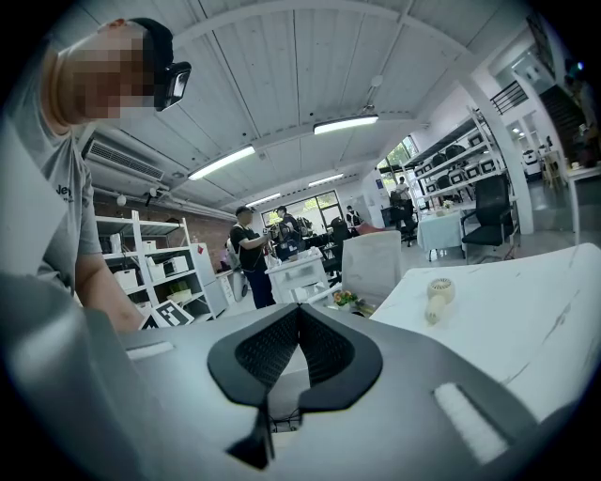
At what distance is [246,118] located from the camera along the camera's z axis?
170.3 centimetres

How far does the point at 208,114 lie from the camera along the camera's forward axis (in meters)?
1.341

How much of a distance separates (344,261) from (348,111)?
275.0 cm

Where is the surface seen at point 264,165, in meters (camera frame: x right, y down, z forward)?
(-0.898, -1.627, 3.198)

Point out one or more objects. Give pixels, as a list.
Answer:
- small hand fan (438, 297)

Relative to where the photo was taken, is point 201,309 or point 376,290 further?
point 201,309

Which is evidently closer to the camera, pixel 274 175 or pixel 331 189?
pixel 274 175

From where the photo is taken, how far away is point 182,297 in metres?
1.668

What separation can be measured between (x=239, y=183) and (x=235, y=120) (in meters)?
2.089

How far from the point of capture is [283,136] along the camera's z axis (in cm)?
220.5

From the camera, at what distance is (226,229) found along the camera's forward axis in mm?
4982

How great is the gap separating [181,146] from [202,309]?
9.408ft

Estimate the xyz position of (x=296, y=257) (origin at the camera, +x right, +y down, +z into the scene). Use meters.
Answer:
(-0.055, 0.271, 1.513)

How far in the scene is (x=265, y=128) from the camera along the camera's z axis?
203.5 centimetres

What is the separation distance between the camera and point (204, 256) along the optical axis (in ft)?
8.451

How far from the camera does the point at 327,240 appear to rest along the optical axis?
123.48 inches

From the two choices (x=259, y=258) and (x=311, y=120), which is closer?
(x=259, y=258)

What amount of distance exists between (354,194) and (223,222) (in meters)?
4.861
